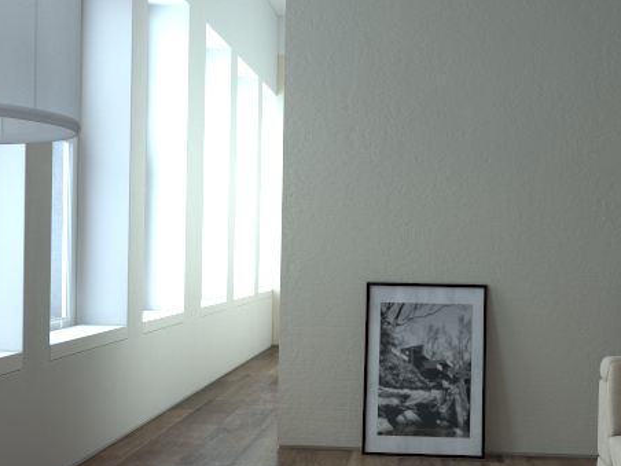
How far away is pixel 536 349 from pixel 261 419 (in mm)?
2154

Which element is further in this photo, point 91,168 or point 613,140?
point 91,168

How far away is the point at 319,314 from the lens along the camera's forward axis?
713 centimetres

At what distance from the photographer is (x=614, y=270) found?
6.98 m

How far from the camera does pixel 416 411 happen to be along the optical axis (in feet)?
22.7

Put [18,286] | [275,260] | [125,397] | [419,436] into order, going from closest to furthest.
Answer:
[18,286] → [419,436] → [125,397] → [275,260]

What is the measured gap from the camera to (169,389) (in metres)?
8.79

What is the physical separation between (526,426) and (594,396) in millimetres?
425

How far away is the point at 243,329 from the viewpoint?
12373 mm

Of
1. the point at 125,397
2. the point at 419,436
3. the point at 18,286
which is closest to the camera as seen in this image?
the point at 18,286

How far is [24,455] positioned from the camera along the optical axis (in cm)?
560

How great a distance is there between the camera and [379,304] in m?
7.07

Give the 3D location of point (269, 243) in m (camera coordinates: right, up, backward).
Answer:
(-0.49, -0.14, -14.69)

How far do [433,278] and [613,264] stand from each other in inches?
40.8

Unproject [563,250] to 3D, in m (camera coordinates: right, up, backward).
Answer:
(1.46, -0.10, -7.00)

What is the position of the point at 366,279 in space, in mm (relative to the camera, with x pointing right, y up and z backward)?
(326, -274, -7112)

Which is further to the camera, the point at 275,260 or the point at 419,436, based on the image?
the point at 275,260

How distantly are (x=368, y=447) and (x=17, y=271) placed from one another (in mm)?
2379

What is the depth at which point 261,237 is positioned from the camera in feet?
48.3

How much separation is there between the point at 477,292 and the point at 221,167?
15.5ft

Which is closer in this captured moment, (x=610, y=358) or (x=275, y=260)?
(x=610, y=358)

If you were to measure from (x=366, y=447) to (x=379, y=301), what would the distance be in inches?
33.2

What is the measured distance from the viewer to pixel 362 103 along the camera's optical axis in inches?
281
